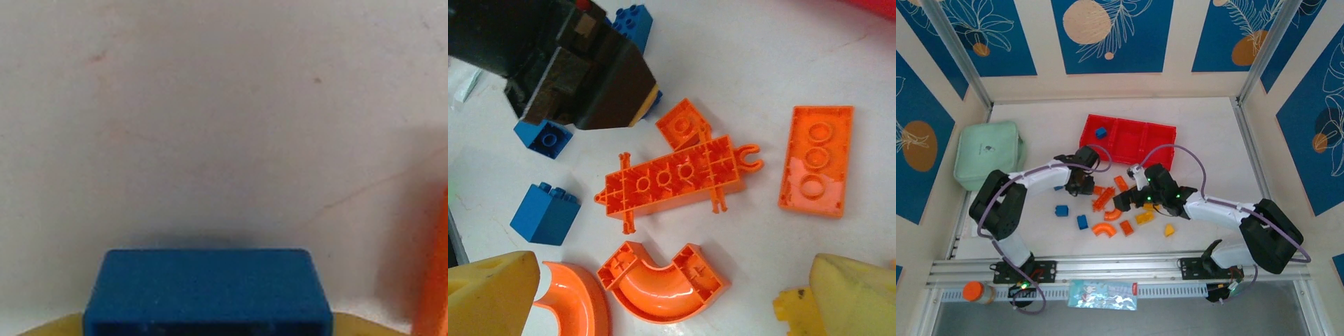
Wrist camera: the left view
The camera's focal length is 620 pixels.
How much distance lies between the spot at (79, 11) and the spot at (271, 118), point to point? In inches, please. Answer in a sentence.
The Euclidean distance from the spot at (79, 11) to the spot at (271, 118) measures 1.4 inches.

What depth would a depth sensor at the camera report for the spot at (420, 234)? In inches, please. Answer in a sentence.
The camera sees the spot at (420, 234) at a depth of 4.2 inches.

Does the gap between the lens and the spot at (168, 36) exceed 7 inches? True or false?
false

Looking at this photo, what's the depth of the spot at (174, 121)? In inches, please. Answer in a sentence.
From where the picture was taken, the spot at (174, 121) is about 4.0 inches away.

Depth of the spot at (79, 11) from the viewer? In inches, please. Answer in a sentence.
Looking through the camera, the spot at (79, 11) is about 3.7 inches away.

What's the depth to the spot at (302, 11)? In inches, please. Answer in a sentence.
In this image, the depth of the spot at (302, 11) is roughly 3.8 inches.

